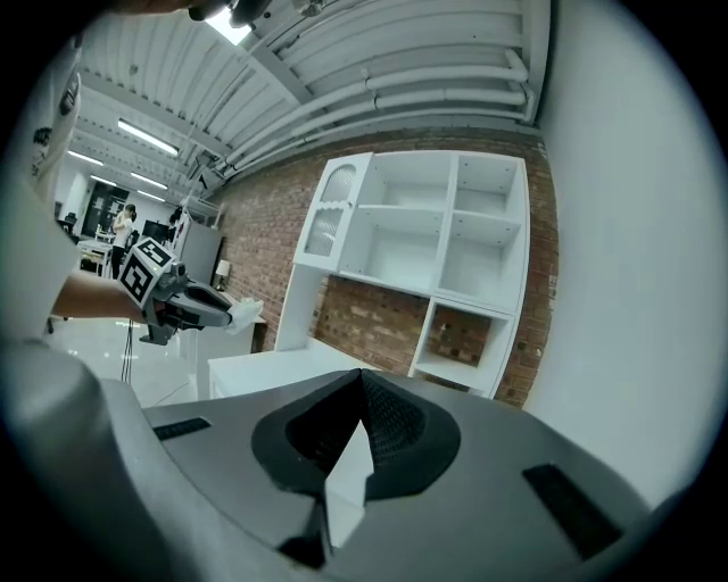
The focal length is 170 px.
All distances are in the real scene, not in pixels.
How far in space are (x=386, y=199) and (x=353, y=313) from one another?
2.401ft

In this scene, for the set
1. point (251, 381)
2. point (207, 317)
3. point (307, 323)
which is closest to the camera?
point (207, 317)

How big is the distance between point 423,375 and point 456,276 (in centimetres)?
53.7

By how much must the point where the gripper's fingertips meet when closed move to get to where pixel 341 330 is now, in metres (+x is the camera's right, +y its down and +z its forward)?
(-0.114, 0.231, 0.968)

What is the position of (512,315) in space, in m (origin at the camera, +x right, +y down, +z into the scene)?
(0.495, 0.096, 0.448)

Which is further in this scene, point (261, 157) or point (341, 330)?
point (261, 157)

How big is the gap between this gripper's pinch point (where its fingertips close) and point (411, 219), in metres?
0.767

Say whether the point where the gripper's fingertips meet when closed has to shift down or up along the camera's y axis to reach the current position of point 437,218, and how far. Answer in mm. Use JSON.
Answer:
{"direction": "up", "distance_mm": 337}

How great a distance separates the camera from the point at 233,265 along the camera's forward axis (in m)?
1.858

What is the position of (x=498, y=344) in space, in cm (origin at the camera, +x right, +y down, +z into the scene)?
(48.2, 20.6, 48.6)

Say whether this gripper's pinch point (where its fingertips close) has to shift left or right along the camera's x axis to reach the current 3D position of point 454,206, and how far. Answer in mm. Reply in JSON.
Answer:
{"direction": "right", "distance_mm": 371}

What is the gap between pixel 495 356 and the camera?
483 mm

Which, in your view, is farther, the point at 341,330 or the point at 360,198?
the point at 341,330

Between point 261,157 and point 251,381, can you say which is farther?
point 261,157

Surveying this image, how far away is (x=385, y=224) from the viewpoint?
882mm

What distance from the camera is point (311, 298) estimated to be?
1.054 m

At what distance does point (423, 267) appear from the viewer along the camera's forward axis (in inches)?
32.61

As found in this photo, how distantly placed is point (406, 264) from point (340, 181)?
22.34 inches

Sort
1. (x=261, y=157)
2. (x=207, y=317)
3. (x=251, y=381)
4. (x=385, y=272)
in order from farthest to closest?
(x=261, y=157) → (x=385, y=272) → (x=251, y=381) → (x=207, y=317)

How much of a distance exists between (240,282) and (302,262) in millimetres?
1379

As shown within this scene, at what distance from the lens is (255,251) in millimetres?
1661

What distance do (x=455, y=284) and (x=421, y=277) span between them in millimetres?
168

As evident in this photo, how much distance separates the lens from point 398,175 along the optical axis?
87.4cm

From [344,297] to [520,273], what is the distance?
0.918 m

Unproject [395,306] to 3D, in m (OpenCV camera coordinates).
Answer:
(0.194, 0.115, 0.946)

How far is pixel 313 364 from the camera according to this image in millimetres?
890

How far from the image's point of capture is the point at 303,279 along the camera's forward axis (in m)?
0.961
